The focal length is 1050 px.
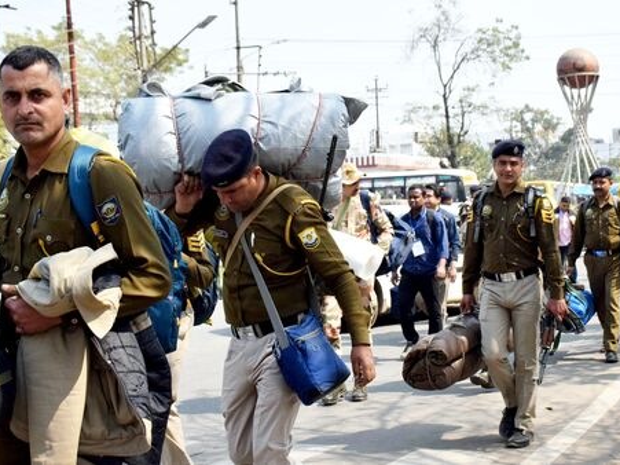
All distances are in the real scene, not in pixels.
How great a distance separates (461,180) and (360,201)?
1157 inches

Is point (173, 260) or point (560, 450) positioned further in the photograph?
point (560, 450)

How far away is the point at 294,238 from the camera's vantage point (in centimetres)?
468

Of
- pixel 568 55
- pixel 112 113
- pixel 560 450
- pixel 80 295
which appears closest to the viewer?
pixel 80 295

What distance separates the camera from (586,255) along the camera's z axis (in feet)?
35.7

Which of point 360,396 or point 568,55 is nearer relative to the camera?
point 360,396

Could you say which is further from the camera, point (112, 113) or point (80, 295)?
point (112, 113)

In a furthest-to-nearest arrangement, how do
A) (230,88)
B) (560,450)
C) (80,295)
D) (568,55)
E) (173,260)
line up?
(568,55) > (560,450) > (230,88) > (173,260) > (80,295)

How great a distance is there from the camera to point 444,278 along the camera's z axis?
442 inches

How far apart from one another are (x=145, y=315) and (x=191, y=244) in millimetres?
2322

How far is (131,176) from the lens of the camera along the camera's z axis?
3.29 m

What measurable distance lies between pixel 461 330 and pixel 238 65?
38.6 meters

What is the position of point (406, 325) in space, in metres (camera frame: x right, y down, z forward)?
(1.03, 0.99, 11.20)

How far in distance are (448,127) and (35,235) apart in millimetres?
47106

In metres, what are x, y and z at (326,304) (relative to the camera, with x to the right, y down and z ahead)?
(0.13, 0.58, 8.39)

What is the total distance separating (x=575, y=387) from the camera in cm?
885

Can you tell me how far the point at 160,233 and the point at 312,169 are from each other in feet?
3.47

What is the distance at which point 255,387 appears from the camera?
15.6 feet

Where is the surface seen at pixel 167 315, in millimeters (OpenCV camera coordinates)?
(-488, 284, 3599)

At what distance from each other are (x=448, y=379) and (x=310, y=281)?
2202 mm

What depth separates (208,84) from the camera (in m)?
5.30

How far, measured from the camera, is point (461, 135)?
2015 inches

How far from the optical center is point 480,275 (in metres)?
7.54
